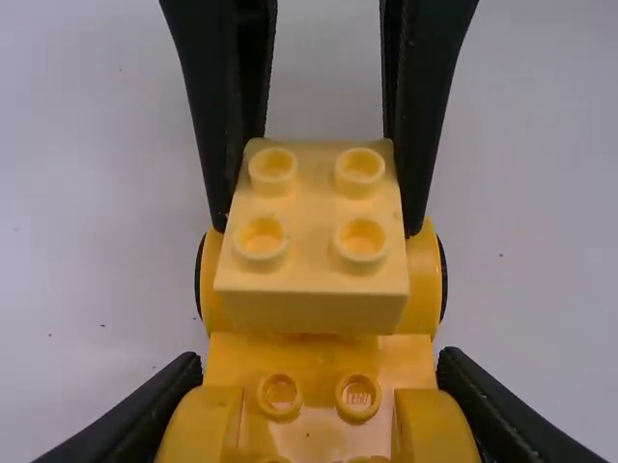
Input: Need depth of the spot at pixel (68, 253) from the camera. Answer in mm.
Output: 123 mm
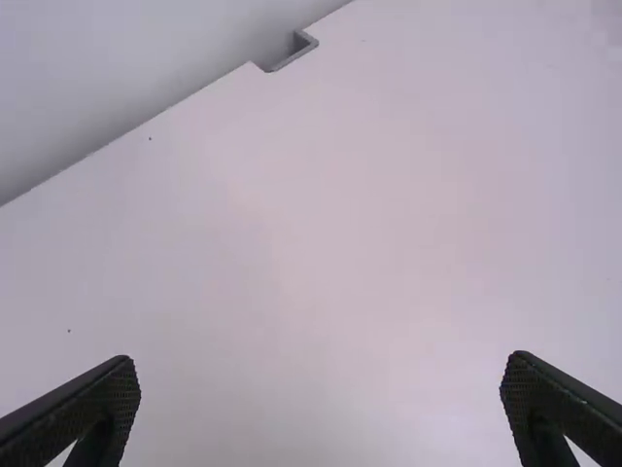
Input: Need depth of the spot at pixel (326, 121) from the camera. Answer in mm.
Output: 326 mm
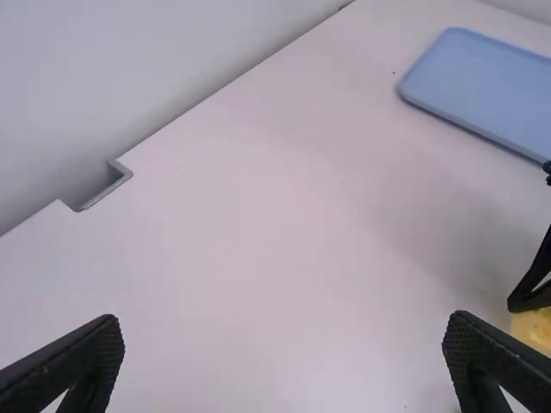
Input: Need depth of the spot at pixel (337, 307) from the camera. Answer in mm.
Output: 285 mm
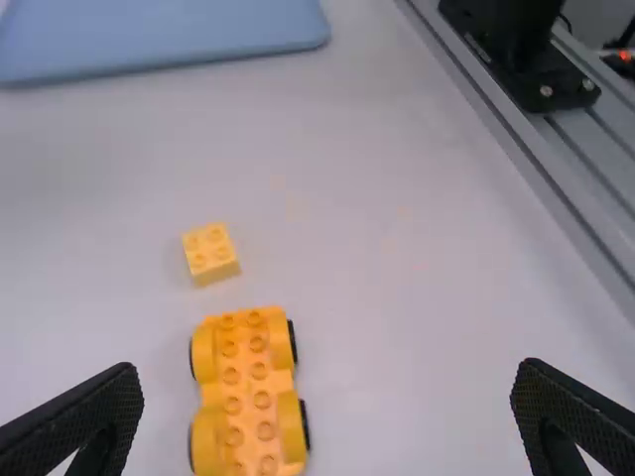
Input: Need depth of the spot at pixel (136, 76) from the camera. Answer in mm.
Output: 418 mm
